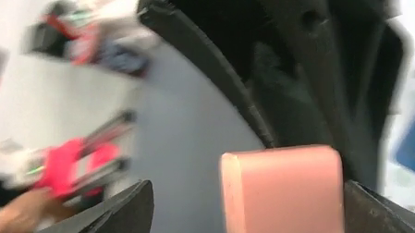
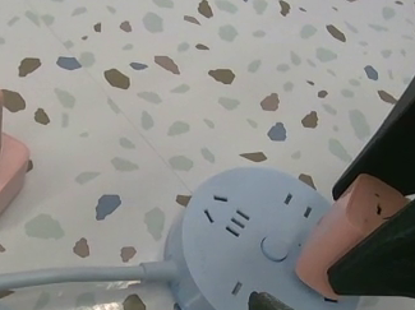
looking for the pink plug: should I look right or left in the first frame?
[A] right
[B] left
[A]

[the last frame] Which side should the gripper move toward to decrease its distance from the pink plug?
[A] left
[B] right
[B]

